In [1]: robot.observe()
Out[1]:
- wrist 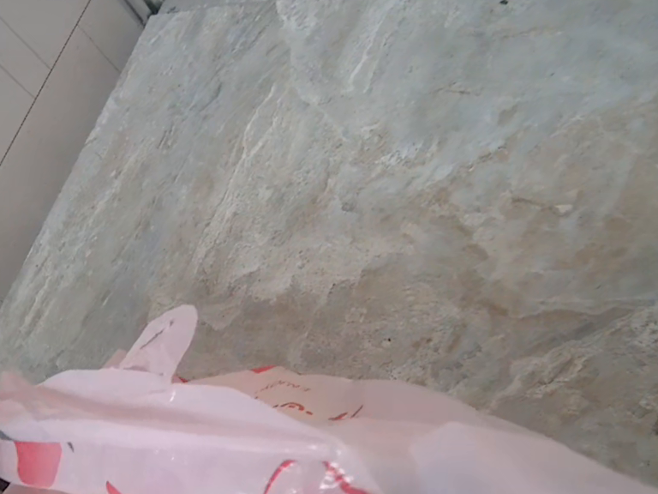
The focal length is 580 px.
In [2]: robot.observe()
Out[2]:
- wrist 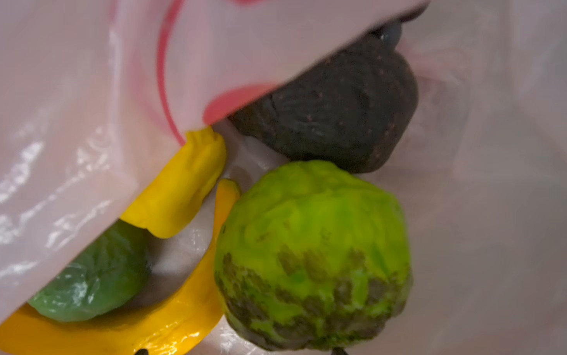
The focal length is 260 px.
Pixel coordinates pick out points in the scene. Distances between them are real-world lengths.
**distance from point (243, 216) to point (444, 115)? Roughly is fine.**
Around 12 cm, point to point.

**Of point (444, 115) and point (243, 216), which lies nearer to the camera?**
Closer: point (243, 216)

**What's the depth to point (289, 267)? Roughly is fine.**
Close to 8 cm.

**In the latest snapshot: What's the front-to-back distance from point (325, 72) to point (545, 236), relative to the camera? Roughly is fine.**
4 cm.

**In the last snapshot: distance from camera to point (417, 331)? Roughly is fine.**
14 cm from the camera.

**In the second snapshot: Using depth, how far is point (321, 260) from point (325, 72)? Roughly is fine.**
About 6 cm apart.

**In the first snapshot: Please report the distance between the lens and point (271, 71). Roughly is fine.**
I'd estimate 57 cm.

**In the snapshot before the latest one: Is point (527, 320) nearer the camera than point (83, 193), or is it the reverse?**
It looks like point (527, 320) is nearer.

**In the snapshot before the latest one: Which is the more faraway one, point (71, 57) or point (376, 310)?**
Point (71, 57) is further away.

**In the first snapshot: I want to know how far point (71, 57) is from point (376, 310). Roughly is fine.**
Around 52 cm, point to point.

